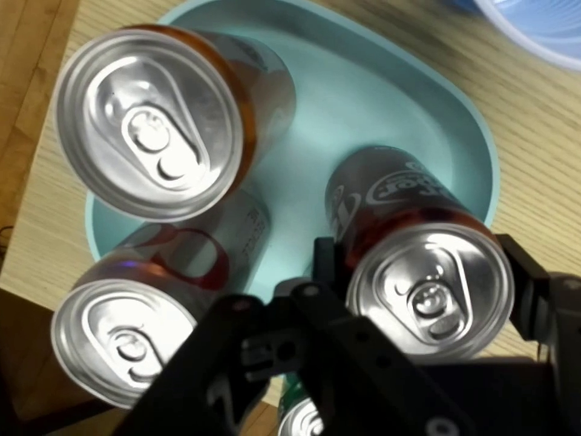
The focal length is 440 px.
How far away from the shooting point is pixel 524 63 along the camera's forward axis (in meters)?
0.207

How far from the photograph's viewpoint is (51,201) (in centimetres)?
27.0

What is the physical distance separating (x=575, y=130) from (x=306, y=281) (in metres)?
0.179

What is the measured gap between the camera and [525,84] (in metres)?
0.211

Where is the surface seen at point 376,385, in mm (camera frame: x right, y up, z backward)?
(16, -31, -80)

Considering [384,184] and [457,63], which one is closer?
[384,184]

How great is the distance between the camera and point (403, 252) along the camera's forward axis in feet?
0.443

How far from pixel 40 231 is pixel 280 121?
0.176m

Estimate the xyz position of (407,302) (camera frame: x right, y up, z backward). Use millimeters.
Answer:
(37, -27, -138)

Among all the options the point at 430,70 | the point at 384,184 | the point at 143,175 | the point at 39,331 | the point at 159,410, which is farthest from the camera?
the point at 39,331

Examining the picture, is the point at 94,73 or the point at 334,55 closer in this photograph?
the point at 94,73

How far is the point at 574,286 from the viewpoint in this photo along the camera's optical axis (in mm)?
118

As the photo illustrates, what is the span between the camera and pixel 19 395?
1395 millimetres

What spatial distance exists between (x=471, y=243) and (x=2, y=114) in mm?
1160

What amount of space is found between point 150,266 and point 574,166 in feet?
0.699

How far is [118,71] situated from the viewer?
0.409ft

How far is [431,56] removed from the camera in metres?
0.212

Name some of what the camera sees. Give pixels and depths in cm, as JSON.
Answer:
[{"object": "dark red can", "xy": [410, 242], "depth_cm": 13.4}, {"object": "tray", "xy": [359, 103], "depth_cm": 22.3}, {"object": "orange can", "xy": [173, 117], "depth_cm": 12.7}]
